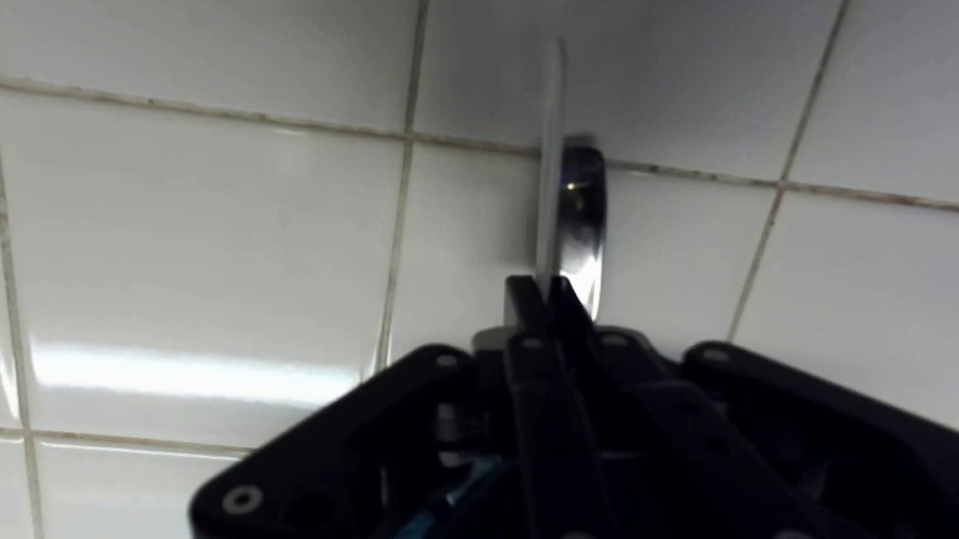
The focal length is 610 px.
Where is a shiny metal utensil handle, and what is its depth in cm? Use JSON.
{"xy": [572, 190], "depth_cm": 17.1}
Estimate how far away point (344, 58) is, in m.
0.162
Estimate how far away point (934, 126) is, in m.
0.173
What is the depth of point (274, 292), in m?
0.185
